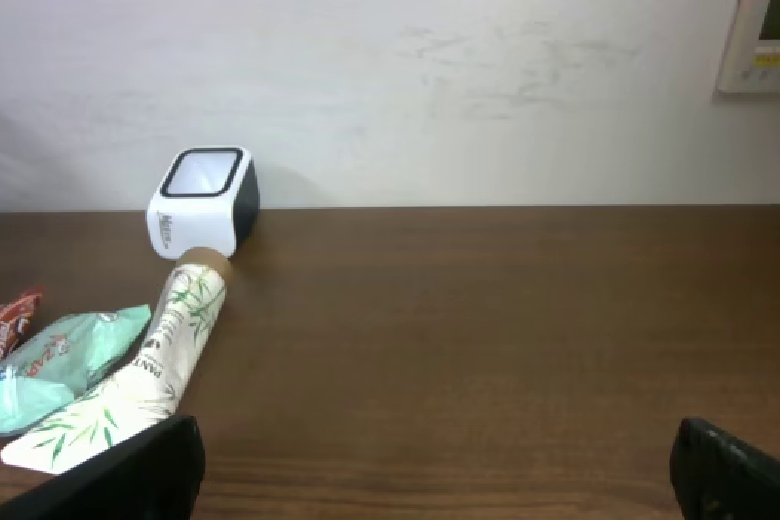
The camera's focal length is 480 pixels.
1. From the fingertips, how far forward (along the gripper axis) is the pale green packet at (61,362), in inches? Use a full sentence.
Along the tool axis, the pale green packet at (61,362) sits beyond the tool tip by 7 inches.
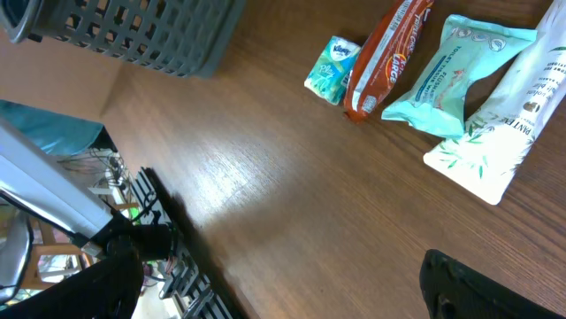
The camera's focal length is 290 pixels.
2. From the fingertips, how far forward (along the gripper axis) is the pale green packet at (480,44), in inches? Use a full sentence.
Along the tool axis, the pale green packet at (480,44) sits beyond the tool tip by 8 inches.
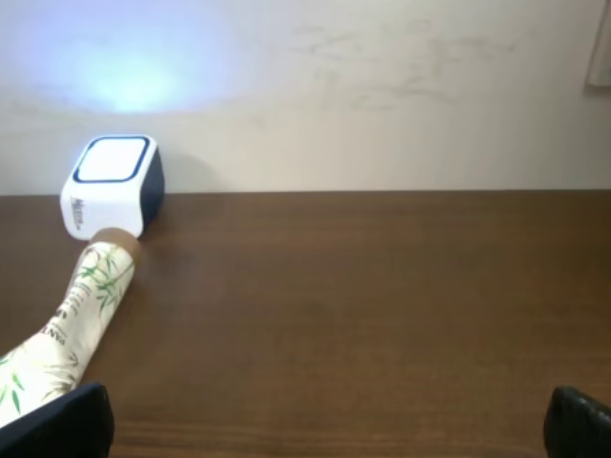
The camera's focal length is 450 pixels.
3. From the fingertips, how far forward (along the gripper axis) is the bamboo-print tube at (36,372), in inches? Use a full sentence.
Along the tool axis, the bamboo-print tube at (36,372) sits beyond the tool tip by 6 inches.
